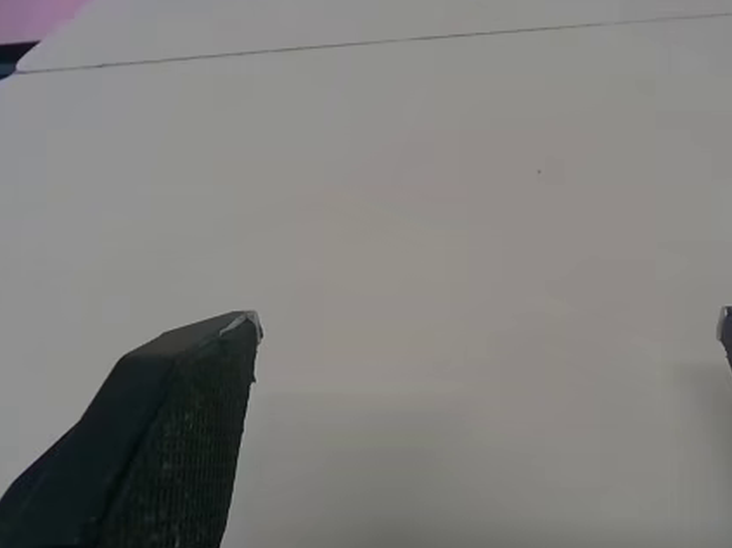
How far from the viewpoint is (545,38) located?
225mm

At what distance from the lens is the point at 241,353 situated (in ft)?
0.306

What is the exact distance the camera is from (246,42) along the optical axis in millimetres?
269

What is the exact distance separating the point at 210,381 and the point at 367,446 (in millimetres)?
32

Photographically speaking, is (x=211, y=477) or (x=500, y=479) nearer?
(x=211, y=477)

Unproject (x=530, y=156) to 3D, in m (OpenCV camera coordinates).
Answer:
(0.043, -0.031, 0.176)

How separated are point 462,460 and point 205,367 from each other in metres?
0.044

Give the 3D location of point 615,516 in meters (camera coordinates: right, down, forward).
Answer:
(0.035, 0.034, 0.093)

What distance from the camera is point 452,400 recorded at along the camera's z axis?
0.115 m

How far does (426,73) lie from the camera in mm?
223

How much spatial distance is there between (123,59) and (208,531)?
0.253 metres

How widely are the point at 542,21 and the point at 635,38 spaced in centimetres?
3.6

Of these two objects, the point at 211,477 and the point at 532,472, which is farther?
the point at 532,472

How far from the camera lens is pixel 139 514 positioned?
0.066 m

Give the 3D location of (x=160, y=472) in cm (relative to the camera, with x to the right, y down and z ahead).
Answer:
(-2.0, 2.0, 7.0)

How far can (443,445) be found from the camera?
0.108 meters

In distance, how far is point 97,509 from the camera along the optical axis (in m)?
0.061

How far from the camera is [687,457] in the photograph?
0.307 ft

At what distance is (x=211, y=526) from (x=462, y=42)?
0.643 ft

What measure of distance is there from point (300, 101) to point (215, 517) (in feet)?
0.548
